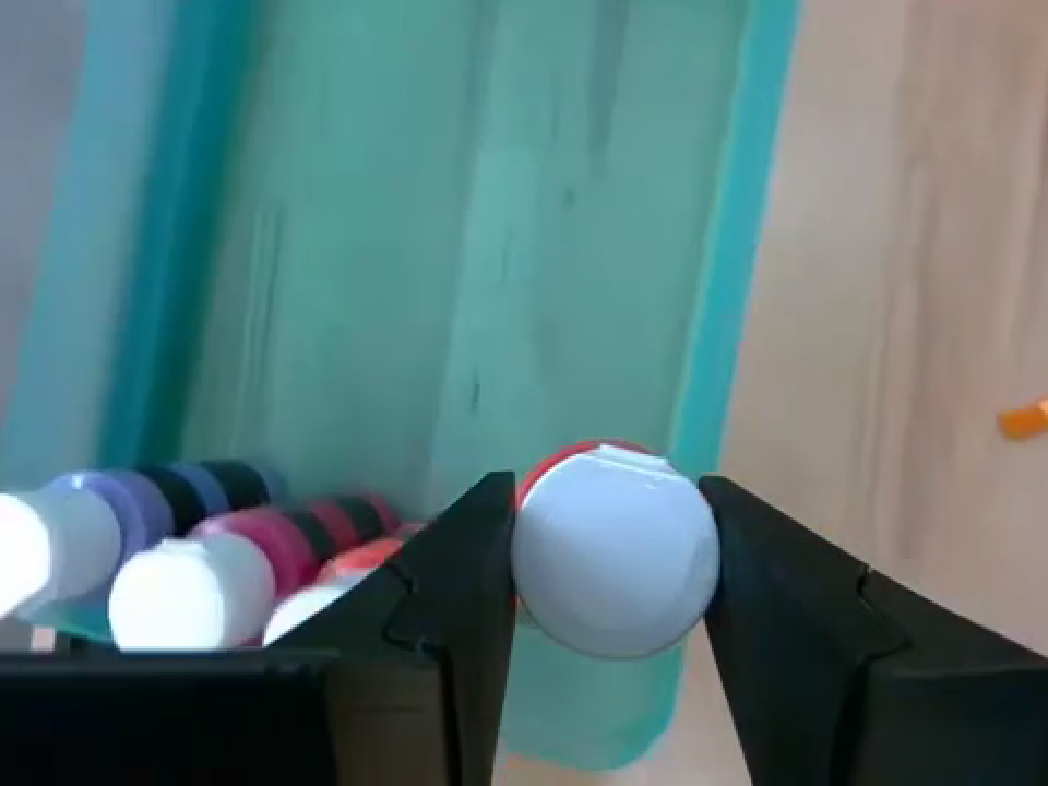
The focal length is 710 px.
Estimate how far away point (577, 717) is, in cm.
22.7
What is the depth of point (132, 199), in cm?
21.2
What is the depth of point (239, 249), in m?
0.247
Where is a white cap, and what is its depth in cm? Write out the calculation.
Location: (29, 549)
Edge pixels: (13, 493), (46, 602)
Apparent size = √((46 - 13)² + (602 - 493)²) = 114 px
Real size ≈ 2.4 cm
Depth = focal length × real size / apparent size = 710 × 2.4 / 114 = 14.9 cm
